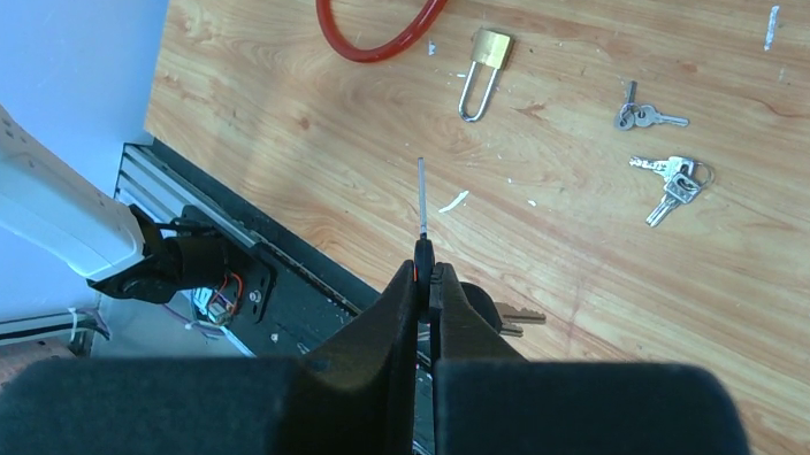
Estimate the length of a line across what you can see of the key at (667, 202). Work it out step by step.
Actual span ≈ 3.9 cm
Edges: (647, 223), (691, 179)
Apparent span = sqrt((691 - 647)^2 + (223 - 179)^2) = 62 px
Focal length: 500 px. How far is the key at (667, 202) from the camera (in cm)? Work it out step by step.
Depth = focal length * actual span / apparent span = 500 * 3.9 / 62 = 31.5 cm
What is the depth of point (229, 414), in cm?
3.2
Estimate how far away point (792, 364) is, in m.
0.288
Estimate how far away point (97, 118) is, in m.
0.719
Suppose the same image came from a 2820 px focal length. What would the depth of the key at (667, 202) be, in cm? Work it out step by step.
Depth = focal length * actual span / apparent span = 2820 * 3.9 / 62 = 177.4 cm
